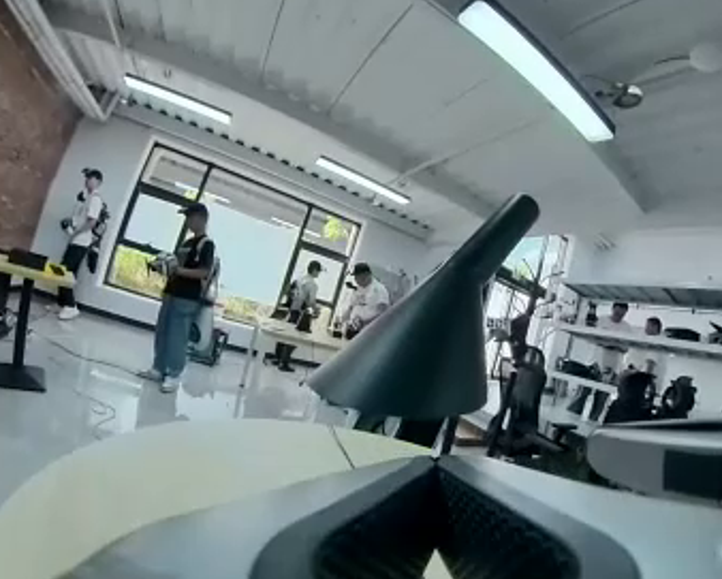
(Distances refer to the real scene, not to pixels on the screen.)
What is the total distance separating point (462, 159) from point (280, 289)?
3.00 m

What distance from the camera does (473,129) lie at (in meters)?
2.27

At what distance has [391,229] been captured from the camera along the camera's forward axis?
4.79m

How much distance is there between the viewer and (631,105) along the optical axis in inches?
41.63

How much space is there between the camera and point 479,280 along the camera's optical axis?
263 millimetres

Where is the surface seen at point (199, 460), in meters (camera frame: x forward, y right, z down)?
(0.495, -0.279, 0.284)

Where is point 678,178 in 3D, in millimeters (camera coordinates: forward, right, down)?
(1636, 2335, -863)

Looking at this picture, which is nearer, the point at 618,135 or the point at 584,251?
the point at 618,135

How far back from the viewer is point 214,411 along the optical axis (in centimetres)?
230.0

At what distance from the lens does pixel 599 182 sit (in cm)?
220.3

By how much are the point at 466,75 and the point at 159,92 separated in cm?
260.7

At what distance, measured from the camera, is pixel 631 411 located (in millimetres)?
1094

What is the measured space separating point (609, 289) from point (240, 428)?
254.7 cm

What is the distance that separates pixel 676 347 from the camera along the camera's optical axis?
1.40 m

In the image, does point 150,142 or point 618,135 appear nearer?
point 618,135

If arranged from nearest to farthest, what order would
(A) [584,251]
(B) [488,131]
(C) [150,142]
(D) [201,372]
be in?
(B) [488,131] → (D) [201,372] → (C) [150,142] → (A) [584,251]

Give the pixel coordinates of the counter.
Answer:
[139, 488]

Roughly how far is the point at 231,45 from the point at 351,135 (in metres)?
1.27
